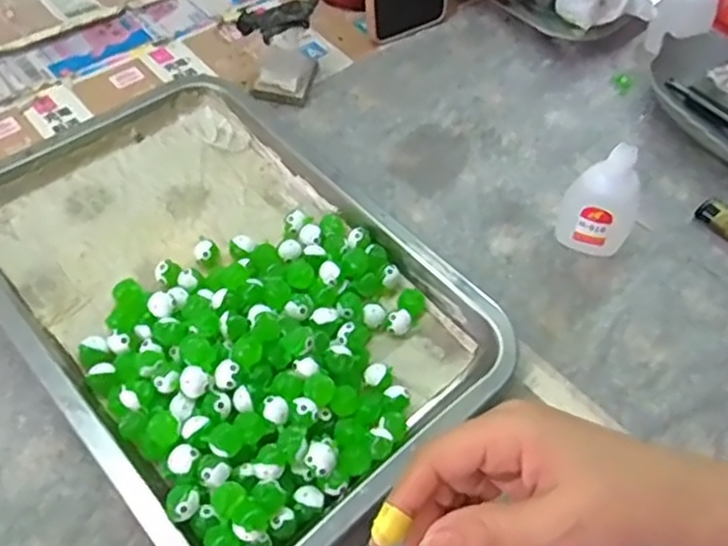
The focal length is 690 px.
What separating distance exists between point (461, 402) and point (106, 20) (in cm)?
41.6

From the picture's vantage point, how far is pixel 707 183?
489 mm

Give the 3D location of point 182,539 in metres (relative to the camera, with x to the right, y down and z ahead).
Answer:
(-0.081, 0.119, 0.312)

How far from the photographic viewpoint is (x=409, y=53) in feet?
1.846

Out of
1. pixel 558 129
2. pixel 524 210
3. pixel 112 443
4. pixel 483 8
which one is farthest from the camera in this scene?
pixel 483 8

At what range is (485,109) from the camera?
0.521 meters

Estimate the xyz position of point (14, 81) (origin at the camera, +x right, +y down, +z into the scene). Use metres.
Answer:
(-0.256, -0.140, 0.505)

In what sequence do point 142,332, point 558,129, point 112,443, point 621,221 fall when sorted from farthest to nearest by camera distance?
point 558,129, point 621,221, point 142,332, point 112,443

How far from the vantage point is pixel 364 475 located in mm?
345

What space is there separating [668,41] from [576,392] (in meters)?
0.321

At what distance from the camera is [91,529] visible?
1.090 ft

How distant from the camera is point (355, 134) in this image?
0.492m

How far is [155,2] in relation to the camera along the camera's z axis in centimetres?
57.0

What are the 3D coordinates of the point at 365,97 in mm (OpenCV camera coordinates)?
(1, -133, 521)

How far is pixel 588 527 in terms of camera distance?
263 mm

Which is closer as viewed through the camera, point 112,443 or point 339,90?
point 112,443

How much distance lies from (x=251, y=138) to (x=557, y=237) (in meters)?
0.217

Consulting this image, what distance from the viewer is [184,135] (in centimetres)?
48.2

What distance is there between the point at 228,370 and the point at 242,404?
0.060 ft

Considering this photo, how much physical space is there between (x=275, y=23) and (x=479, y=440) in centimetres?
32.7

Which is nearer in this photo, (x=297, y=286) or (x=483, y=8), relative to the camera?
(x=297, y=286)

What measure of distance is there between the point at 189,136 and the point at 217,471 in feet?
0.818

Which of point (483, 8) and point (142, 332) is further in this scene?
point (483, 8)
